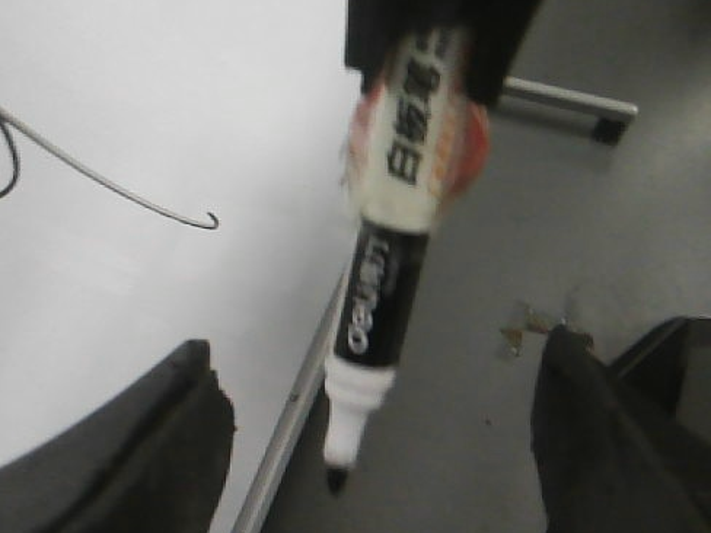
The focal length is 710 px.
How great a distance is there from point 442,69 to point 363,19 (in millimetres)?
17

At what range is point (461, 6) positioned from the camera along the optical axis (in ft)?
0.38

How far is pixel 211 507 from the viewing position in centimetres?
11.4

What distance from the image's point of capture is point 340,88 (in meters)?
0.43

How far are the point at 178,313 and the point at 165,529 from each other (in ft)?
0.93

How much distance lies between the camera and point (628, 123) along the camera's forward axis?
111.9 cm

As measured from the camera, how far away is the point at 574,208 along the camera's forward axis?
1.16m

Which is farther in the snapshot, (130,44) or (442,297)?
(442,297)

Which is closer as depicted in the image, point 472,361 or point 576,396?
point 576,396

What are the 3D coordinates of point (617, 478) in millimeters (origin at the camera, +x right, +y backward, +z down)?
(32, -89, 26)

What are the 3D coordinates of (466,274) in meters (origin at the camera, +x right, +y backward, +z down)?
(0.179, -1.143, 0.013)

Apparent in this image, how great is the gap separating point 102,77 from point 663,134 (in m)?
1.07

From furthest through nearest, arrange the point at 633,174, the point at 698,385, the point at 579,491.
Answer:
1. the point at 633,174
2. the point at 698,385
3. the point at 579,491

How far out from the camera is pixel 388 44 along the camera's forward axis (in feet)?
0.41

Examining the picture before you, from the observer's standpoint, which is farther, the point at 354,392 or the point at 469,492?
the point at 469,492

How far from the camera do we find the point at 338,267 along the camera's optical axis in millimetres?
444

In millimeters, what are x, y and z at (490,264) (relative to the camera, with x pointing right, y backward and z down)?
(218, -1145, -3)

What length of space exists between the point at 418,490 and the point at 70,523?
39.83 inches

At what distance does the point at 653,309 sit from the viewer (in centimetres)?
108.0

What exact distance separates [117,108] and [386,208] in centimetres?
24.3

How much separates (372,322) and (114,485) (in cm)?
7.0

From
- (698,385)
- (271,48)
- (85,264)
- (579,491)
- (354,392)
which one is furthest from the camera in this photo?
(698,385)

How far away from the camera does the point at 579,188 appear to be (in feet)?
3.85
